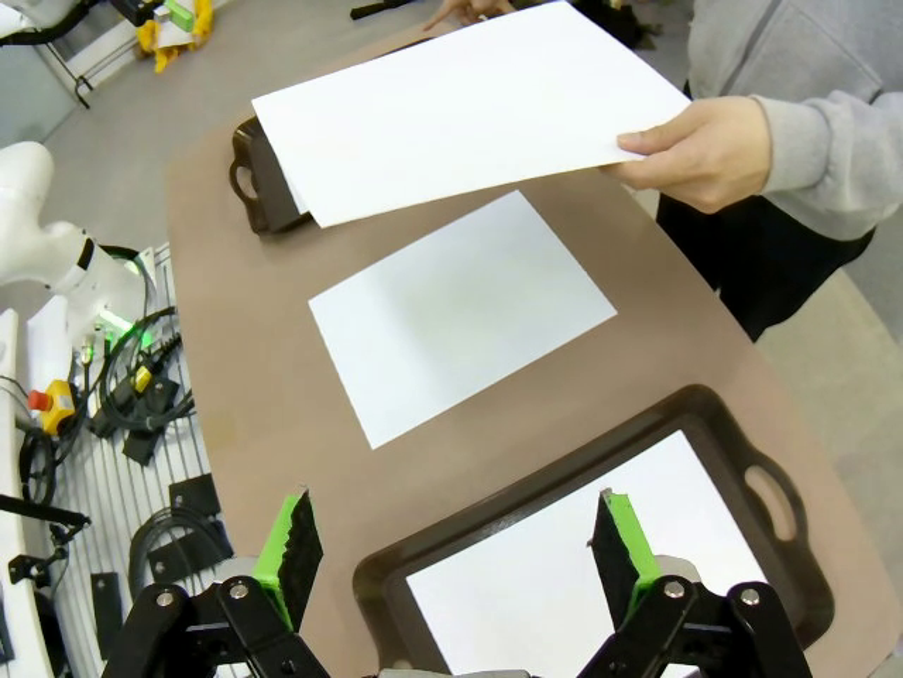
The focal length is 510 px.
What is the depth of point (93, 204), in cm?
210.0
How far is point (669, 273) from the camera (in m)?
0.460
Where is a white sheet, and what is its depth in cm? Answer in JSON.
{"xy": [481, 297], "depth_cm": 49.8}
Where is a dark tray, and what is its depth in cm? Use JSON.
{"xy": [694, 410], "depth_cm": 40.8}
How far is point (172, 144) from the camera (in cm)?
205.8
